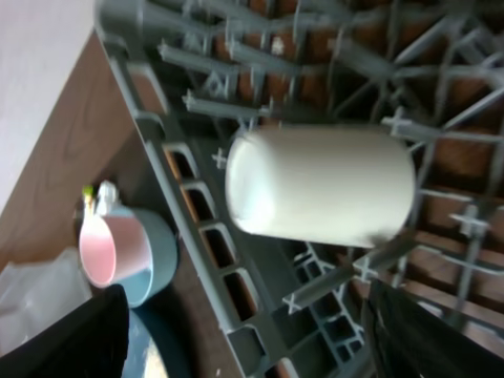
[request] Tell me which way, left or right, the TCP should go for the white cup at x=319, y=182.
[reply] right
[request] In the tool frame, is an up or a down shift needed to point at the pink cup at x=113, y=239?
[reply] down
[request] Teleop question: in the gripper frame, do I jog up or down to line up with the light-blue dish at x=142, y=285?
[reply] down
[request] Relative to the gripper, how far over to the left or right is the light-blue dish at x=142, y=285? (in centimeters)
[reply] left: 12.1
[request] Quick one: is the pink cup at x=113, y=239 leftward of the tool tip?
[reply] yes
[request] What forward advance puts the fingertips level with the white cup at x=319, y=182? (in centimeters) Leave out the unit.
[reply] 8.0
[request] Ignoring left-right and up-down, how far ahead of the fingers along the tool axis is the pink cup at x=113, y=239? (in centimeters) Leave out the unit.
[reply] 22.2
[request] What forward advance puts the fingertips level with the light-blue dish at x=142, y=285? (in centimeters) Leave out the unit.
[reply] 25.4
